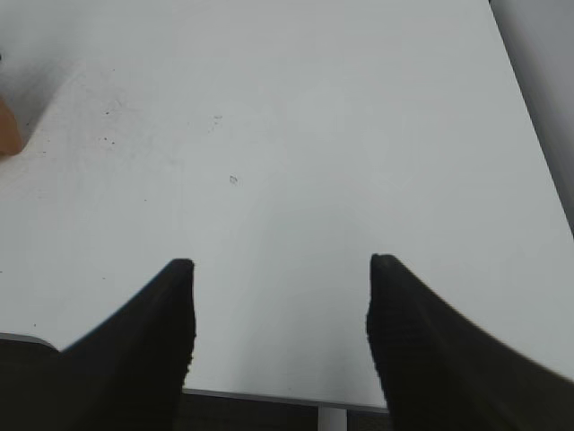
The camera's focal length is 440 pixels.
Is the bottle at 6,131 on the gripper's right or left side?

left

What depth does the camera see the bottle at 6,131 at?

38.7 centimetres

